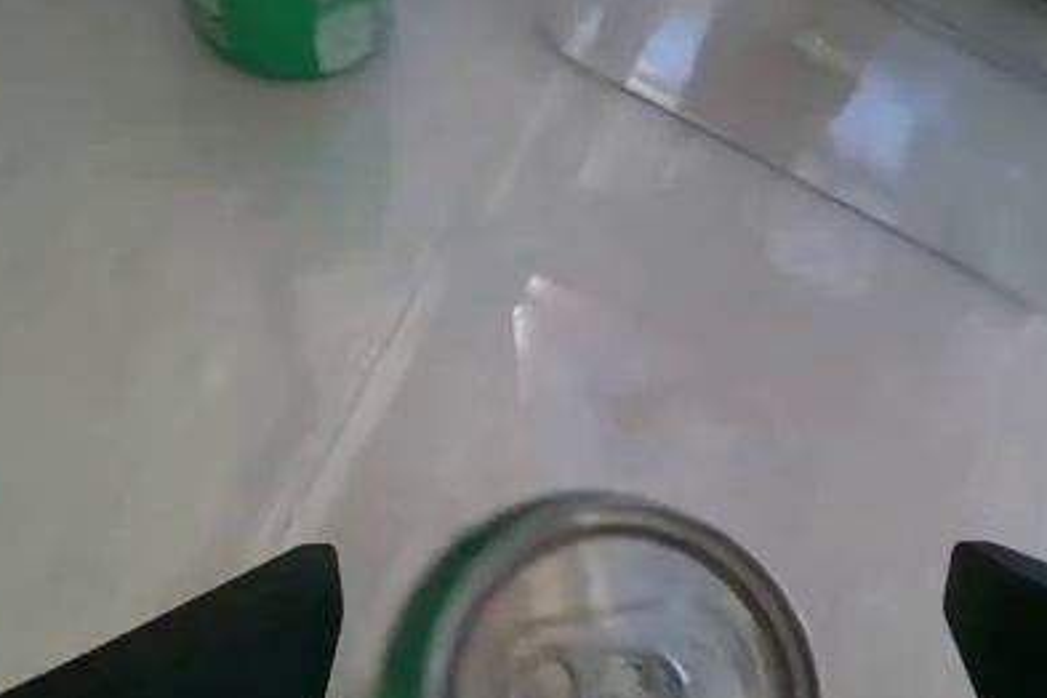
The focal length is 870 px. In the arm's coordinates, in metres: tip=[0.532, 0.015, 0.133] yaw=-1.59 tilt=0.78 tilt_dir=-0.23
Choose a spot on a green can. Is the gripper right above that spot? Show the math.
Green can: at (286, 6)
Where the gripper would land: (503, 694)
Offset right in the picture ≈ -0.078 m
Offset up in the picture ≈ 0.190 m
Picture right, in the arm's axes = (cos(yaw), sin(yaw)) = (cos(-1.59), sin(-1.59)) = (-0.019, -1.000)
Picture up, in the arm's axes = (-sin(yaw), cos(yaw)) = (1.000, -0.019)
Move = offset right * picture right + offset up * picture up = -0.078 * (-0.019, -1.000) + 0.190 * (1.000, -0.019) = (0.191, 0.074) m
Target = tip + move = (0.532, 0.015) + (0.191, 0.074) = (0.723, 0.089) m
Length of the move = sqrt(0.191^2 + 0.074^2) = 0.205 m
Lined up (within 0.02 m)? 0.205 >= 0.02, so no
